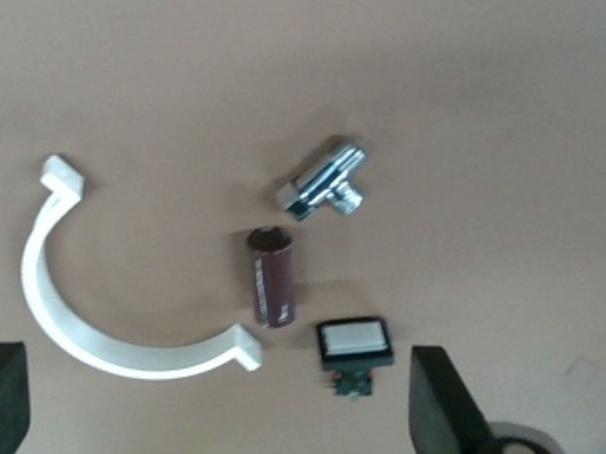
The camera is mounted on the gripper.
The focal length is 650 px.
**Question:** What forward advance puts the fingertips level with the metal fitting at (323, 183)? Roughly is fine. Use a full sentence.
**Answer:** Measured along the approach axis, the fingertips are short of the metal fitting at (323, 183) by 24 cm.

**Question:** What forward advance puts the fingertips level with the small brown cylinder? Roughly is fine. Use a full sentence.
**Answer:** To be level with the small brown cylinder, the gripper must still advance 24 cm.

**Question:** How much left-right adjustment before the fingers are lined up with the metal fitting at (323, 183)? Roughly is fine. Use a full sentence.
**Answer:** The sideways correction needed to align the end effector with the metal fitting at (323, 183) is 5 cm right.

**Question:** I need to center on the small brown cylinder. Shift left or right? Use a full sentence.
**Answer:** In the photo, the small brown cylinder is found to the right of the gripper.

